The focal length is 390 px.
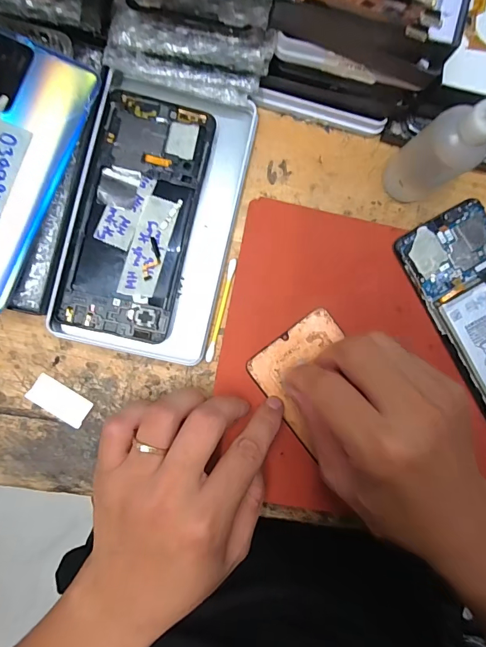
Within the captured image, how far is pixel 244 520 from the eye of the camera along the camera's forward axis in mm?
233

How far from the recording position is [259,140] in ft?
0.896

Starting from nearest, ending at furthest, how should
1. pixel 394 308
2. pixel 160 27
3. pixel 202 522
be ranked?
pixel 202 522
pixel 160 27
pixel 394 308

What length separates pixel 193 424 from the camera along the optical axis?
21.2 cm

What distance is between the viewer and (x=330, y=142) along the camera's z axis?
0.280m

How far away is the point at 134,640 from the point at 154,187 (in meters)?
0.275

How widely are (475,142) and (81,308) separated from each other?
24.9 cm

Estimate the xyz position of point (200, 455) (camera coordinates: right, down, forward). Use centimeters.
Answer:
(-2.3, 7.2, 21.2)

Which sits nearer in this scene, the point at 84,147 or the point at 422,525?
the point at 422,525

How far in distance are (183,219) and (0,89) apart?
0.126 m

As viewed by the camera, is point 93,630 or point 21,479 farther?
point 21,479

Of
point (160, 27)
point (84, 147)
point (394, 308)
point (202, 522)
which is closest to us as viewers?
point (202, 522)

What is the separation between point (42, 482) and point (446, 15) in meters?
0.358

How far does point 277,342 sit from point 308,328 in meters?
0.023

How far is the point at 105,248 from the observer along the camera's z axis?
0.848ft

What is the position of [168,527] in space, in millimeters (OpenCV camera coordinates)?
(-39, 106, 203)

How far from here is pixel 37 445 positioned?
25.5 centimetres

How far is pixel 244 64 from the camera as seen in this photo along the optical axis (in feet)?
0.762

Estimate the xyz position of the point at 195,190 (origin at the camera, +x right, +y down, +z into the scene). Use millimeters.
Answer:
(-32, -90, 264)

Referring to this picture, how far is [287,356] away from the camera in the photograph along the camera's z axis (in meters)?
0.267

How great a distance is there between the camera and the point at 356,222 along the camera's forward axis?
0.277 meters

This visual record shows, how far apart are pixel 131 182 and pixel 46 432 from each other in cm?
17.5
